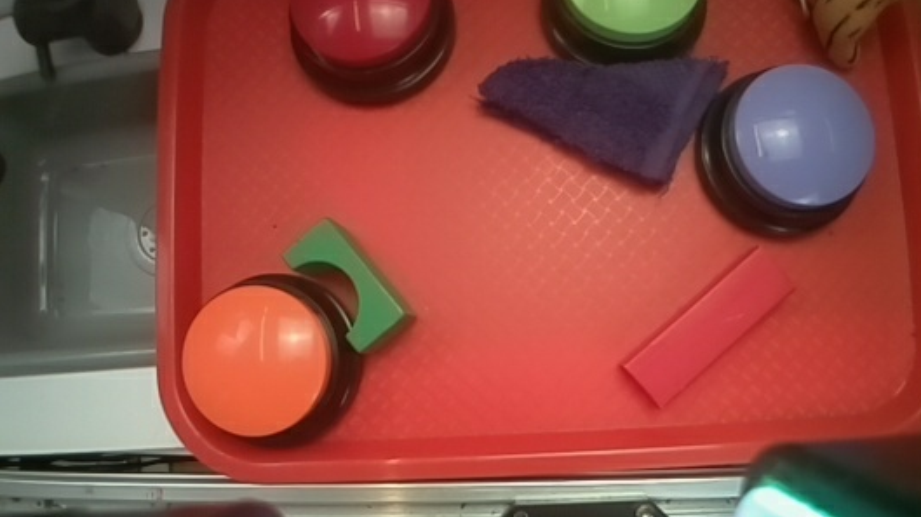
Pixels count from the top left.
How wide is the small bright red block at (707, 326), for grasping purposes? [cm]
I'd say 3.0cm.
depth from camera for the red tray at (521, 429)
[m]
Estimated at 0.298m.
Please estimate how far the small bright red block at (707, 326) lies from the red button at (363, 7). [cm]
Approximately 23.6cm.
